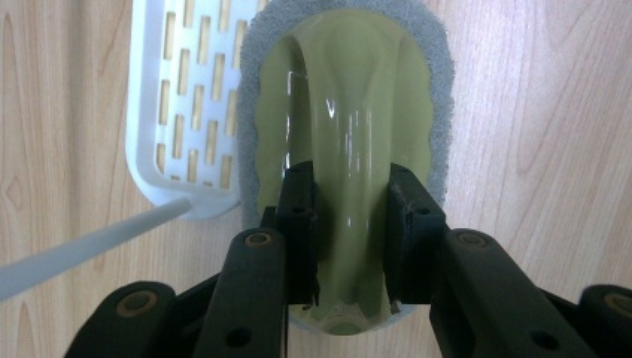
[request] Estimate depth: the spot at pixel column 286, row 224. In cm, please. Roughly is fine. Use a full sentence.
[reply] Along the camera's viewing axis, the spot at pixel column 286, row 224 is 8 cm out.
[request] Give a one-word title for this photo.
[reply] Gripping
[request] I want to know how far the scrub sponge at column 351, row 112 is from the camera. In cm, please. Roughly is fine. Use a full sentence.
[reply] The scrub sponge at column 351, row 112 is at a depth of 9 cm.
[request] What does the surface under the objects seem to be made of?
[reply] It seems to be made of light wood or a wood-look laminate.
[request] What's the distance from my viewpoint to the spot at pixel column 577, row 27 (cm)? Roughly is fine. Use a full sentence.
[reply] The camera sees the spot at pixel column 577, row 27 at a depth of 14 cm.
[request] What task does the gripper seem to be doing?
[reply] Grasping a scrubber by its green handle
